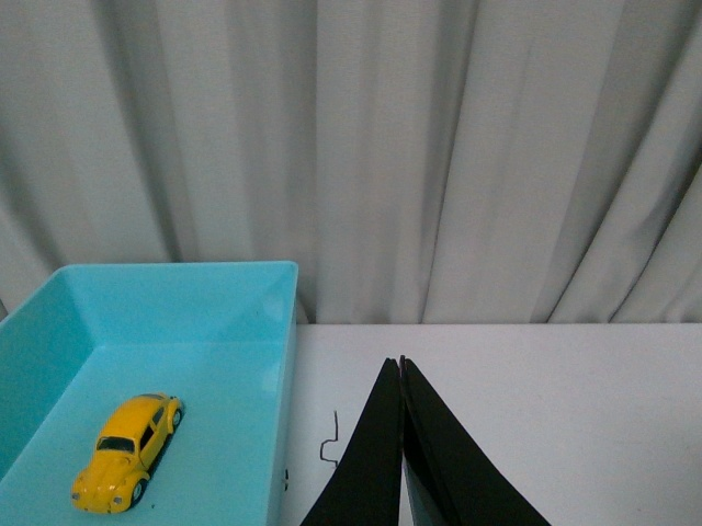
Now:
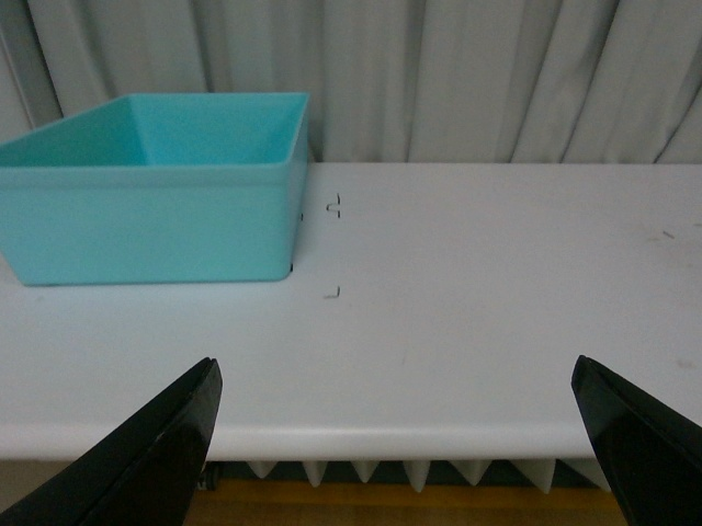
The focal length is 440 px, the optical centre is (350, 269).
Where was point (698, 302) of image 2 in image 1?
out of view
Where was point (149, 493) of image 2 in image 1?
on the gripper
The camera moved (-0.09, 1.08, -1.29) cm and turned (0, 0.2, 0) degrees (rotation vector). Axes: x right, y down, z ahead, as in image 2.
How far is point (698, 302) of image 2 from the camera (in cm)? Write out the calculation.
Same point in image 1: out of view, so can't triangulate
Depth ≈ 39.7 cm
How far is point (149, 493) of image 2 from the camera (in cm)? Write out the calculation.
Same point in image 1: it moves with the camera, so can't triangulate
Depth ≈ 7.1 cm
